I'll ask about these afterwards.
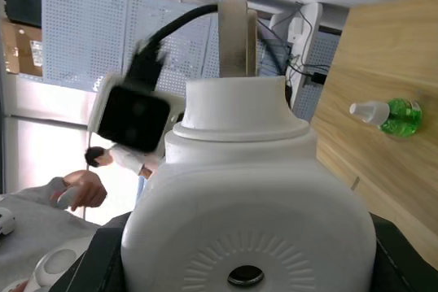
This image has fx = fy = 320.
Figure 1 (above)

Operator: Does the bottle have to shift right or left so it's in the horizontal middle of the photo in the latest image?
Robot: Left
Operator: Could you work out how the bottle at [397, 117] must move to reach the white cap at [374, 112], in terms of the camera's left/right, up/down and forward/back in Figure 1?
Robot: Left 2.4 centimeters; up 0.7 centimeters; forward 0.8 centimeters
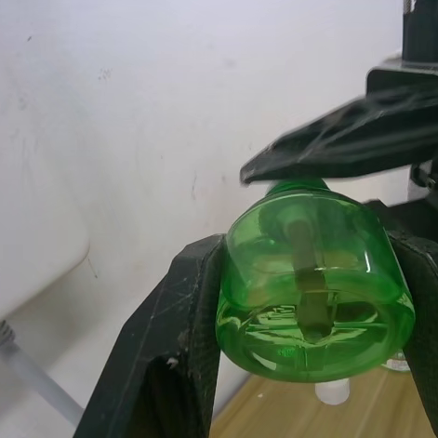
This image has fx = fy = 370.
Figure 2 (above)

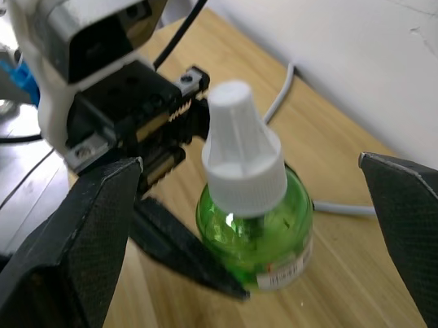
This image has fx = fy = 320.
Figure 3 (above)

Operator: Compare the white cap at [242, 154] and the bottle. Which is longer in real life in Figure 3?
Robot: The bottle
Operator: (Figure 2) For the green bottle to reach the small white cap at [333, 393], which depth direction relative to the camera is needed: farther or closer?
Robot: Farther
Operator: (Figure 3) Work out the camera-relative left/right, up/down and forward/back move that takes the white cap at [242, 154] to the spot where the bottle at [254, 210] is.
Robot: Right 0.5 centimeters; down 2.1 centimeters; forward 1.0 centimeters
